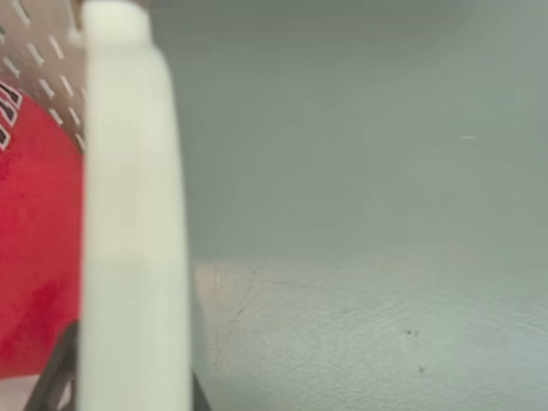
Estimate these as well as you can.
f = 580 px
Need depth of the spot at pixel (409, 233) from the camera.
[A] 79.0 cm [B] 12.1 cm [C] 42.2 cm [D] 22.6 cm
D

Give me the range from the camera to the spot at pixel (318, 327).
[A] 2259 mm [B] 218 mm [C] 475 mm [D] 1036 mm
B

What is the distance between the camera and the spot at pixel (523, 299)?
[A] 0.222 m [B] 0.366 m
A

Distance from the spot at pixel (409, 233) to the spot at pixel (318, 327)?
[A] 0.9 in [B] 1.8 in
B

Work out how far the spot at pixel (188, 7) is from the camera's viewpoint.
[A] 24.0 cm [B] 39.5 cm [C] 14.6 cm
A

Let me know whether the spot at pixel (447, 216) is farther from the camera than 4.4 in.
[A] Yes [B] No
A

